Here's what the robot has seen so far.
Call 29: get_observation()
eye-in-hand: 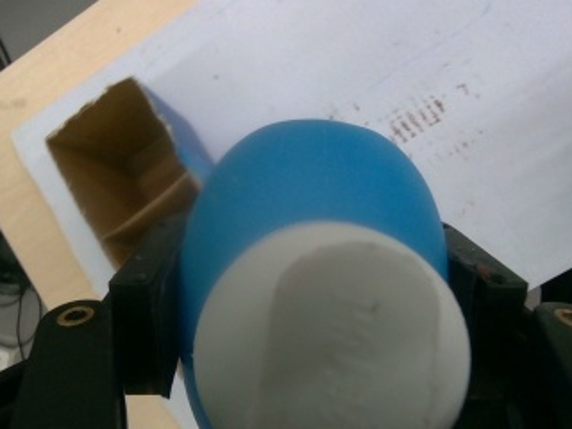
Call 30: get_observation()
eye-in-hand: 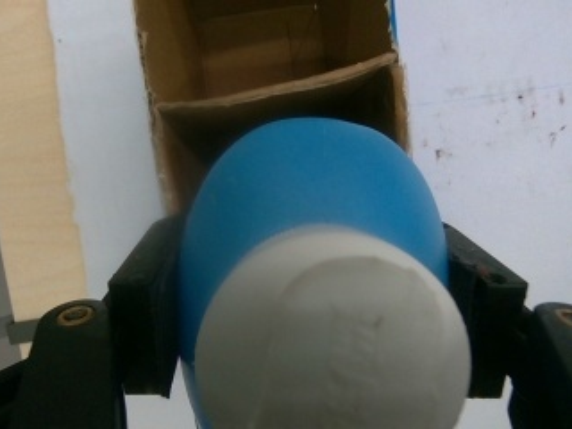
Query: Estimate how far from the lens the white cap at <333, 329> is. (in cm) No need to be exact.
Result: 6
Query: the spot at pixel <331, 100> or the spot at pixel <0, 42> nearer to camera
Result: spot at pixel <331, 100>
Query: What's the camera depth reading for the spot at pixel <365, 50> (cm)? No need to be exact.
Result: 19
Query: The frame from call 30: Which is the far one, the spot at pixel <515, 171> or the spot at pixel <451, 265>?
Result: spot at pixel <515, 171>
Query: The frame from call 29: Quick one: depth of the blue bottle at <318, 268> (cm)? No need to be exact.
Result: 6
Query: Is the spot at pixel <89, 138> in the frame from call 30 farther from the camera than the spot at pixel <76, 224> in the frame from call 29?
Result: no
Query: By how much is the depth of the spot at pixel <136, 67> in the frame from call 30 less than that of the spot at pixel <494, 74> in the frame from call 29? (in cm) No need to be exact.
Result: 15
